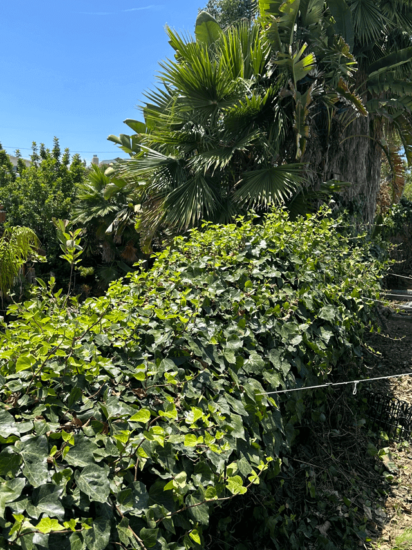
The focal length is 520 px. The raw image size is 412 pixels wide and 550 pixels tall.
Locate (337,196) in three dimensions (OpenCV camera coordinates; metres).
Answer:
(1.97, -1.17, 7.75)

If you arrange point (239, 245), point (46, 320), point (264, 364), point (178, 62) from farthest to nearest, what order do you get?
point (178, 62), point (239, 245), point (264, 364), point (46, 320)

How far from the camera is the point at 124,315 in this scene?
2.35 meters

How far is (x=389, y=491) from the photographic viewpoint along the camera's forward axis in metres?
4.04

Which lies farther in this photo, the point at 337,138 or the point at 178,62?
the point at 337,138

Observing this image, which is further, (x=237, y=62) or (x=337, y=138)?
(x=337, y=138)

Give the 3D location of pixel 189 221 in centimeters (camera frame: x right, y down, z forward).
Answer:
(-20, -65, 630)

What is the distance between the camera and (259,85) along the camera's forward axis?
7.02 m

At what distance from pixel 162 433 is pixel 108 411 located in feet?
0.66

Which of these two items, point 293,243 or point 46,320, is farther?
point 293,243

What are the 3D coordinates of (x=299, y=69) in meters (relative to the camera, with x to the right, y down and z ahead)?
(1.13, -2.47, 6.29)

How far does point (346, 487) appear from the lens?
383 cm

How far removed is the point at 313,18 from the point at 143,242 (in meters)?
3.80

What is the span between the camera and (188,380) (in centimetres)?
223

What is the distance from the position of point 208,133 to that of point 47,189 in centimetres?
1089

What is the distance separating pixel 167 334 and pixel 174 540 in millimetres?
840

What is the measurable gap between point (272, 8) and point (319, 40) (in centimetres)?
77

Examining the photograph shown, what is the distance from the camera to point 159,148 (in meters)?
7.62

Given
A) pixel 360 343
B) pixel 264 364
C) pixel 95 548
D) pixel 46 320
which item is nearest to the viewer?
pixel 95 548

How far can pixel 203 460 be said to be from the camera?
6.37ft

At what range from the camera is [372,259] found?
5.83 metres

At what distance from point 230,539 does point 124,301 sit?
129 cm

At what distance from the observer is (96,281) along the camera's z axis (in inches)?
521
